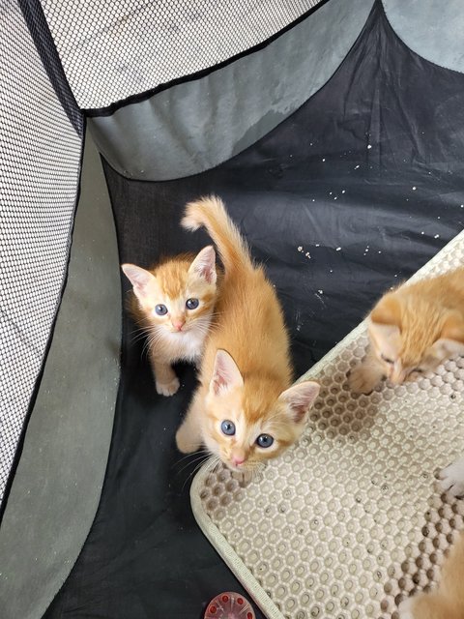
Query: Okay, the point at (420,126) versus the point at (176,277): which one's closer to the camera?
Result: The point at (176,277) is nearer the lens.
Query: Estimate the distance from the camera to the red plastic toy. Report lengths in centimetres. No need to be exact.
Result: Roughly 66 cm from the viewpoint.
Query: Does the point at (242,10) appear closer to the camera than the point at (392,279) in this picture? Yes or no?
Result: yes
